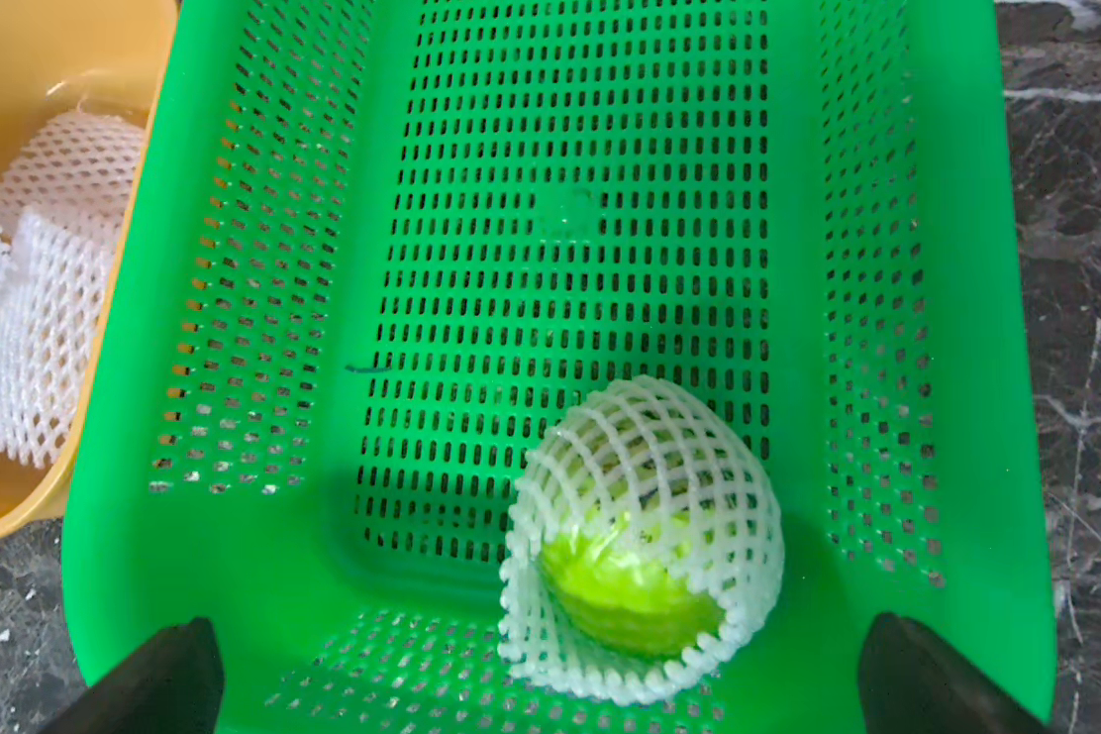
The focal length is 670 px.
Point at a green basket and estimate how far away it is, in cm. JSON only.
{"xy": [579, 119], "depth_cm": 30.6}
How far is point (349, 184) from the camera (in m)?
0.311
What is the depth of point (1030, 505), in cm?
15.0
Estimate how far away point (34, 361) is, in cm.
27.8
